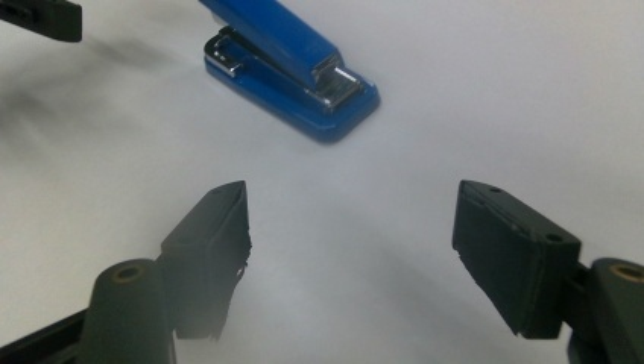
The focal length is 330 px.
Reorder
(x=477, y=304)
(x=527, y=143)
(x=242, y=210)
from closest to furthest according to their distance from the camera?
(x=242, y=210) → (x=477, y=304) → (x=527, y=143)

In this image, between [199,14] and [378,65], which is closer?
[378,65]

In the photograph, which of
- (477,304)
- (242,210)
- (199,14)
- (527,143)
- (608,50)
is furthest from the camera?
(199,14)

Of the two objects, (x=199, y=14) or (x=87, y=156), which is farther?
(x=199, y=14)

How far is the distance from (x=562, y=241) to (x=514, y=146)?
0.112 meters

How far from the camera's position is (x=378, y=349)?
0.124 metres

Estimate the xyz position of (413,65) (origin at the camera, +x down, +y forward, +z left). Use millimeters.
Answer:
(-74, 208, -59)

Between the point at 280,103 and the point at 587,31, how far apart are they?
19.4cm

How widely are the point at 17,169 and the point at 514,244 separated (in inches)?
11.00

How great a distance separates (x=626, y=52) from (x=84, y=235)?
31.7 cm

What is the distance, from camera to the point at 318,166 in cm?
17.6

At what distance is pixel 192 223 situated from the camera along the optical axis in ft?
0.246

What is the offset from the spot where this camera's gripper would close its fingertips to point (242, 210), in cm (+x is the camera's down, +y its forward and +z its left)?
(-0.1, -2.1, 3.1)

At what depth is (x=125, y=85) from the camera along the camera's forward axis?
24.7 centimetres

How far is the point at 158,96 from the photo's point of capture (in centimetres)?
23.3

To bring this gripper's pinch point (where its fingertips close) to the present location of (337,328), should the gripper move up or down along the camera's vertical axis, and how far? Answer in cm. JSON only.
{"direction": "down", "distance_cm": 4.9}

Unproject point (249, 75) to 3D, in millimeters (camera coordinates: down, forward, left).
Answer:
(-70, 212, 46)

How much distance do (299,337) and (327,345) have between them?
11mm

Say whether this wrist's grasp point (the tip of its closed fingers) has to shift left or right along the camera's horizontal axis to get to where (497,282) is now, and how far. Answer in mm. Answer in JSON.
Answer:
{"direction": "right", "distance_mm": 34}

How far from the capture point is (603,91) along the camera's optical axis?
0.570 feet

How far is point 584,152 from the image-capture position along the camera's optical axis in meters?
0.156

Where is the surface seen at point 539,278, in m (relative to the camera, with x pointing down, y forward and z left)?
(0.020, 0.068, -0.046)

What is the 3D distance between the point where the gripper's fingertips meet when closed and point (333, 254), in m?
0.043

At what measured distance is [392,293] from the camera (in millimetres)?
134

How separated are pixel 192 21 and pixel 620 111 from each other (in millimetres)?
307

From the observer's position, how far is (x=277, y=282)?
5.68 inches

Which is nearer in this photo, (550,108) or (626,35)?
(550,108)
